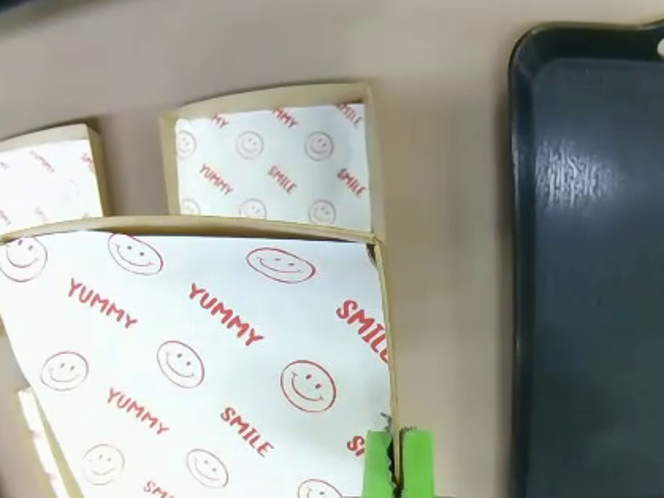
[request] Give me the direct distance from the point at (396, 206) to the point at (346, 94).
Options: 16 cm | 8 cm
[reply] 8 cm
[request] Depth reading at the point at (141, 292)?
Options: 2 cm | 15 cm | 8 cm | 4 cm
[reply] 15 cm
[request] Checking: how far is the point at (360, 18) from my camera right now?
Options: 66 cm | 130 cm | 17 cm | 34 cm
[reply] 34 cm
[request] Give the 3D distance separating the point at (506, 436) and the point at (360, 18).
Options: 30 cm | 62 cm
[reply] 30 cm
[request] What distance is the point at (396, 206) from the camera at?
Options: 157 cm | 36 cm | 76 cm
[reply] 36 cm
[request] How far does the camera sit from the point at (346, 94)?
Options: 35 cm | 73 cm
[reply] 35 cm
